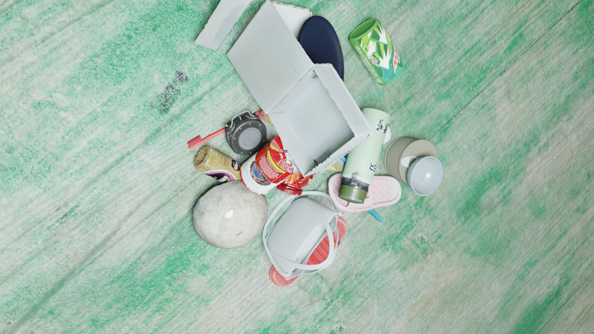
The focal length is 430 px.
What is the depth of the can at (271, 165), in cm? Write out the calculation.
Edges: (245, 186), (287, 152)
True size across the line of sight ≈ 11.8 cm
Size in the image = √((287 − 245)² + (186 − 152)²) = 54 px
Depth = focal length × true size ÷ size in the image = 430 × 11.8 ÷ 54 = 94.0 cm
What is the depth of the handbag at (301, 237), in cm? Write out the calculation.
Edges: (291, 195), (291, 279)
True size across the line of sight ≈ 19.4 cm
Size in the image = 279 − 195 = 84 px
Depth = focal length × true size ÷ size in the image = 430 × 19.4 ÷ 84 = 99.3 cm
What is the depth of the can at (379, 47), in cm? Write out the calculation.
Edges: (359, 24), (395, 80)
True size across the line of sight ≈ 16.1 cm
Size in the image = √((395 − 359)² + (80 − 24)²) = 67 px
Depth = focal length × true size ÷ size in the image = 430 × 16.1 ÷ 67 = 103.3 cm
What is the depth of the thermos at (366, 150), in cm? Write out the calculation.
Edges: (381, 110), (352, 202)
True size across the line of sight ≈ 23.8 cm
Size in the image = √((381 − 352)² + (202 − 110)²) = 96 px
Depth = focal length × true size ÷ size in the image = 430 × 23.8 ÷ 96 = 106.6 cm
